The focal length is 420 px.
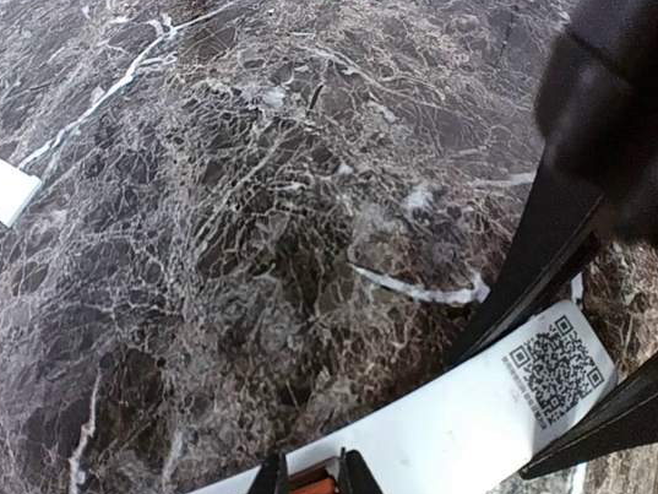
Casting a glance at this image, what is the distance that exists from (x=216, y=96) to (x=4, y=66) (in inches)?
6.84

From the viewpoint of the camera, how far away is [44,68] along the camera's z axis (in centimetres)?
20.0

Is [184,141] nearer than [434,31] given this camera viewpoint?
Yes

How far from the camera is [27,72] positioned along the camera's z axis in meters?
0.199

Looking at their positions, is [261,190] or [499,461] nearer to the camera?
[499,461]

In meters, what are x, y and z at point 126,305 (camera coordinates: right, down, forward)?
(-0.072, 0.021, 0.137)

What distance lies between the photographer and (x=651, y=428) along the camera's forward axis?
7.2 cm

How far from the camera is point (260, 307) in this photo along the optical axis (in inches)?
5.44

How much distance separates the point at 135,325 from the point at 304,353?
0.060 m

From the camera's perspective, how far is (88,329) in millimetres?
132

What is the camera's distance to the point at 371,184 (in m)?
0.161

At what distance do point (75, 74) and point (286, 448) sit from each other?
0.724 ft

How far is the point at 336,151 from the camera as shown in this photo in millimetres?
168

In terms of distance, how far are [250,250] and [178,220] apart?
32 millimetres

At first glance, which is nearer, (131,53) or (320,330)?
(320,330)

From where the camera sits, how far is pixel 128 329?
0.133 metres

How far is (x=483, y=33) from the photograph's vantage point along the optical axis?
212 mm

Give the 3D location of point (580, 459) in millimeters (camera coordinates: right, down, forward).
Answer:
(67, 55, 88)

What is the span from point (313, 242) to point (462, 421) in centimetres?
7.9

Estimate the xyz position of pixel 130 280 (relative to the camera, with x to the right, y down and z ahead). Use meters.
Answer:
(-0.072, 0.012, 0.141)

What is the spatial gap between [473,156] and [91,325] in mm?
165

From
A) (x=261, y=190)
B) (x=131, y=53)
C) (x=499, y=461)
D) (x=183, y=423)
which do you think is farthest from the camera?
(x=131, y=53)

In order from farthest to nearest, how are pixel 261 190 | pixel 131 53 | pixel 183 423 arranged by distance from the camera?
pixel 131 53 > pixel 261 190 > pixel 183 423
